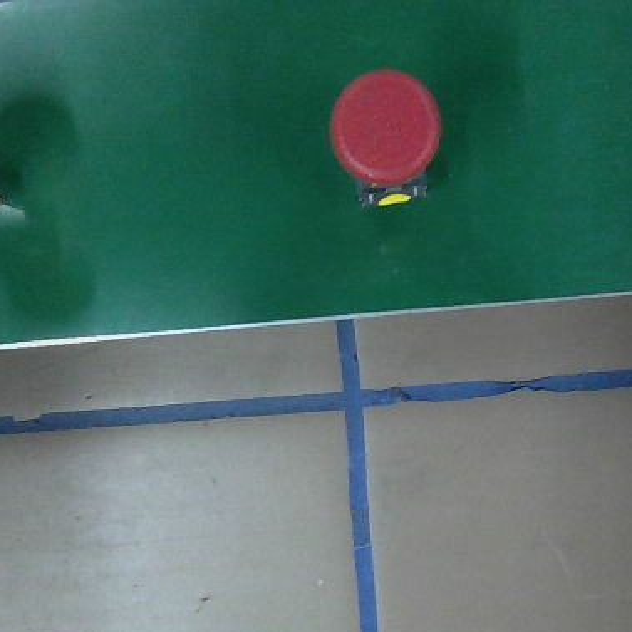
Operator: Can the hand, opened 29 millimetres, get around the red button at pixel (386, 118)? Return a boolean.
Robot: false
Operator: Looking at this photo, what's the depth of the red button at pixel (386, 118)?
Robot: 296 millimetres
